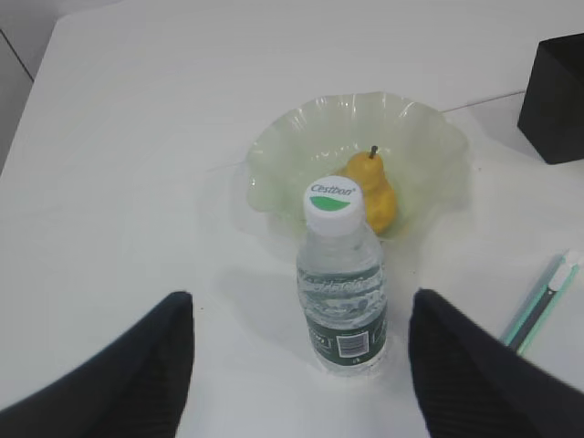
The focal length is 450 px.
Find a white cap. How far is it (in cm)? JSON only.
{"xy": [333, 198], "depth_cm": 23.6}
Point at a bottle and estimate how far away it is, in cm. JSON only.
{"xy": [339, 260], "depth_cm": 25.3}
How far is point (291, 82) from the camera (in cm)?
65.0
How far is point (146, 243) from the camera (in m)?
0.478
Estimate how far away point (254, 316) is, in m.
0.399
